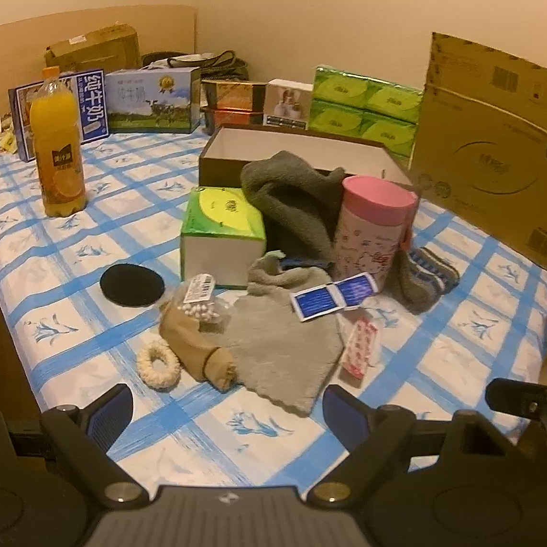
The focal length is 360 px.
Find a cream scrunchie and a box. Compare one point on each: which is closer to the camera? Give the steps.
Cream scrunchie: pixel (159, 350), depth ≈ 35.1 cm
Box: pixel (223, 238), depth ≈ 40.2 cm
Compare the depths: 35.1 < 40.2
Answer: cream scrunchie
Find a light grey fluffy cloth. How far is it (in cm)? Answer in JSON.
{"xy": [284, 357], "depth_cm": 35.0}
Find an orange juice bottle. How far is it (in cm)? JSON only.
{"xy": [55, 106], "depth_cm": 47.9}
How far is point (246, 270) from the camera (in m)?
0.43
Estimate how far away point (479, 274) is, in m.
0.50
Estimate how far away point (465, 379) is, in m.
0.34
